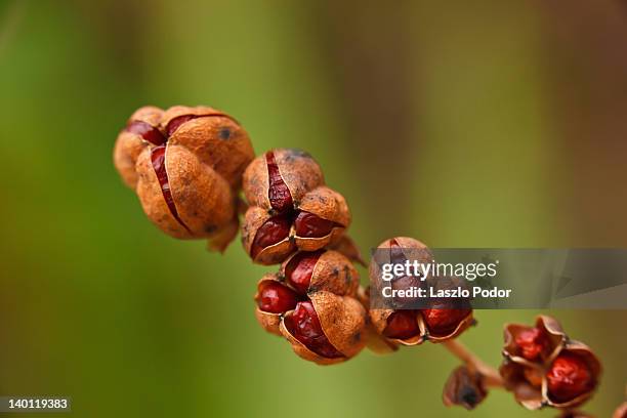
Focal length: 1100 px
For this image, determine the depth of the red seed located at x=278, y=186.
Approximately 9.9 cm.
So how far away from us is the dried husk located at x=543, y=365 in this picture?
Approximately 10.3 cm.
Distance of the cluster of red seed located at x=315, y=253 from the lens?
Approximately 10.0 cm.
